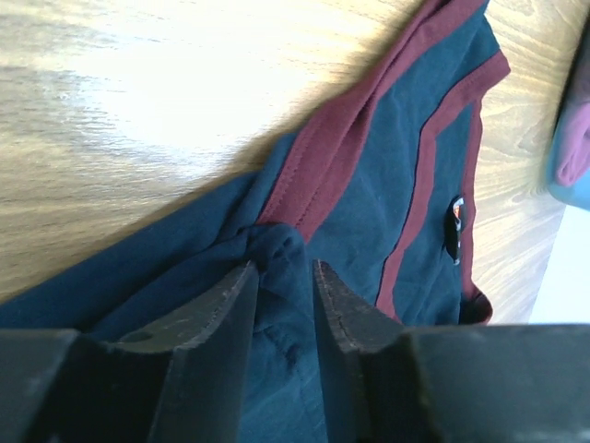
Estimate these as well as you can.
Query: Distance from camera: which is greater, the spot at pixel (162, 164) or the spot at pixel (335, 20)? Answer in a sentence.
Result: When the spot at pixel (162, 164) and the spot at pixel (335, 20) are compared by camera distance, the farther is the spot at pixel (335, 20).
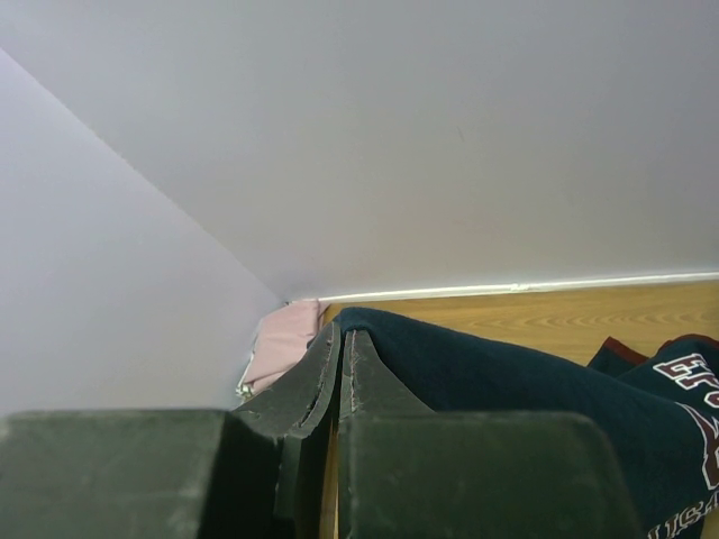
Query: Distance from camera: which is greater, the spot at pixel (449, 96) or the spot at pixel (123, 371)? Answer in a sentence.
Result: When the spot at pixel (449, 96) and the spot at pixel (123, 371) are compared by camera distance, the farther is the spot at pixel (123, 371).
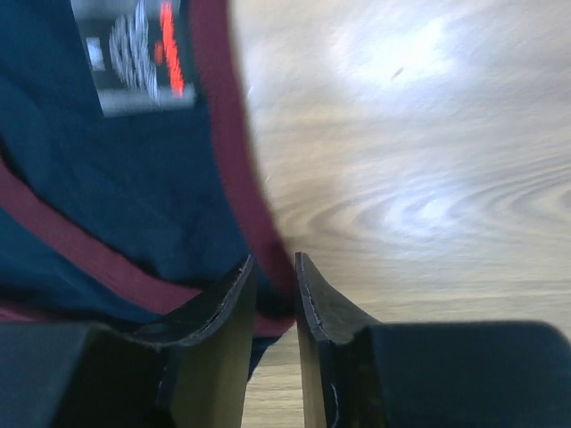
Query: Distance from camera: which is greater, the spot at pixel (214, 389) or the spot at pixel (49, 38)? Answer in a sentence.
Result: When the spot at pixel (214, 389) and the spot at pixel (49, 38) are compared by camera distance, the farther is the spot at pixel (49, 38).
